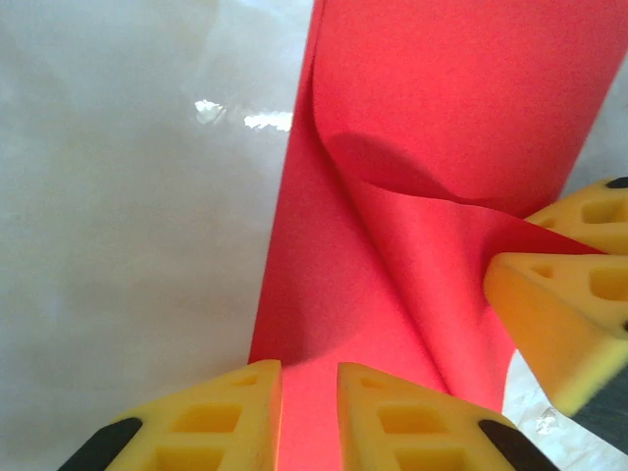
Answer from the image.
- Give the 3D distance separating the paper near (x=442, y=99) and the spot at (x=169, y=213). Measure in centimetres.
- roughly 6.8 cm
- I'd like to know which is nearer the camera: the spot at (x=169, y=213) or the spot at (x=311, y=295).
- The spot at (x=169, y=213), I think.
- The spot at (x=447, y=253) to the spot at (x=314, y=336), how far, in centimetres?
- Looks like 4.0 cm.
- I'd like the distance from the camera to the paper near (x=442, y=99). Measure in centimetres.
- Its depth is about 9.3 cm.
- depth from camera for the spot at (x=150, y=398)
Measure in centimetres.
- 8.6 cm, roughly.
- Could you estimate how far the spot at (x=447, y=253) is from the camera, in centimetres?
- 9.8 cm, roughly.
